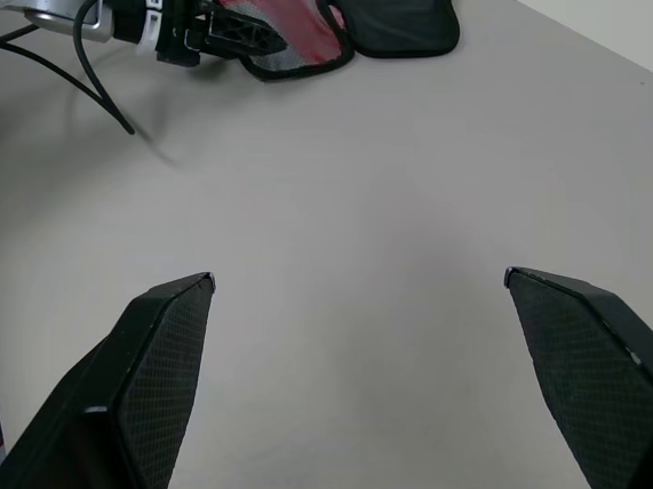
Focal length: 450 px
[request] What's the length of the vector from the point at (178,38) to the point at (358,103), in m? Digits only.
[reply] 0.153
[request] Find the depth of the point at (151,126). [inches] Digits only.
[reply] 14.3
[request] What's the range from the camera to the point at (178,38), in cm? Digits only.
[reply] 33.7
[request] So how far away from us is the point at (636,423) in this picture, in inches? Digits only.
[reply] 2.5
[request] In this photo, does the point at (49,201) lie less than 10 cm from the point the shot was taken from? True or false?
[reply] False
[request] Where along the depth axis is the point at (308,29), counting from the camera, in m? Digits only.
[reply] 0.445
